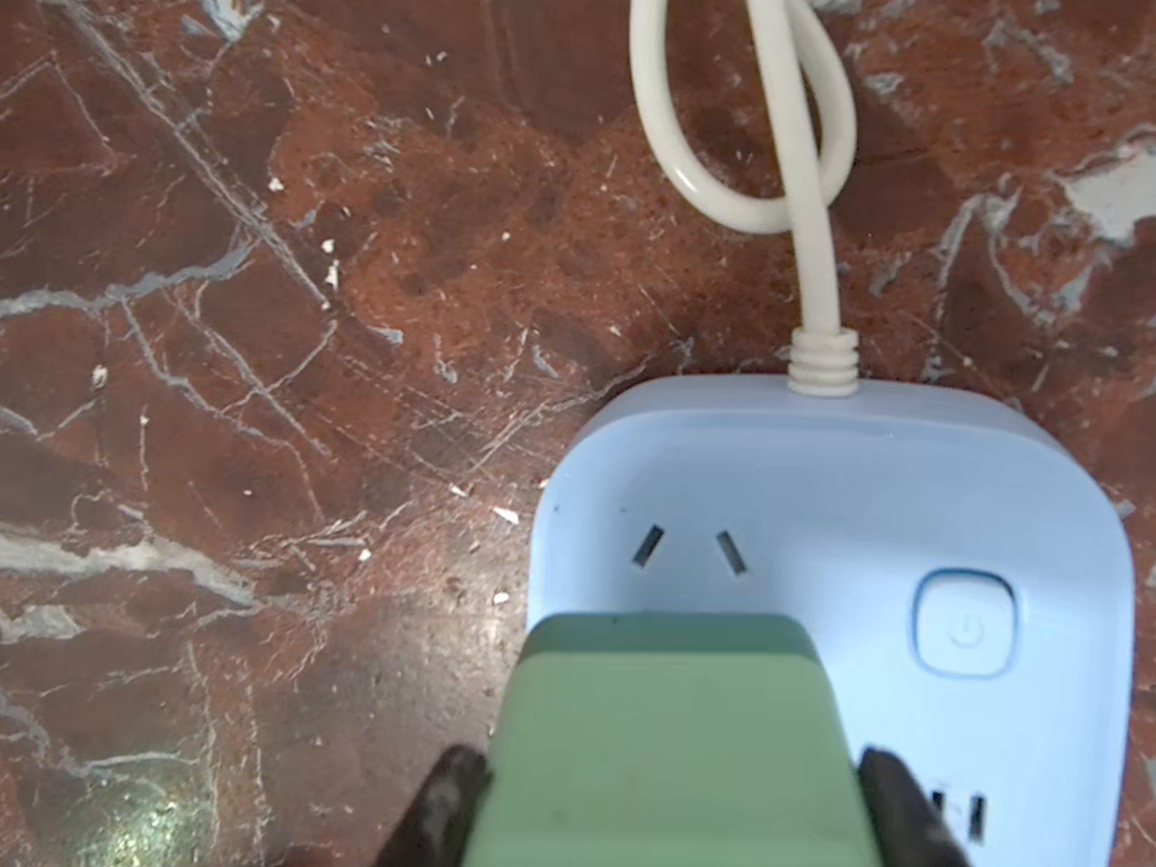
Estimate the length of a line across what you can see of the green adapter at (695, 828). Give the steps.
Real size ≈ 3.7 cm
Opposite edges: (473, 828), (870, 828)
Size in the image = 870 − 473 = 397 px
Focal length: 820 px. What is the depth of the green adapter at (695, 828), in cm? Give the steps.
Depth = focal length × real size / size in the image = 820 × 3.7 / 397 = 7.6 cm
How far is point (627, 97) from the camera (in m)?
0.156
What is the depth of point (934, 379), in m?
0.156
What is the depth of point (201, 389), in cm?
17.6
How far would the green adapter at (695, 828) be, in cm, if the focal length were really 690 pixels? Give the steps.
Depth = focal length × real size / size in the image = 690 × 3.7 / 397 = 6.4 cm
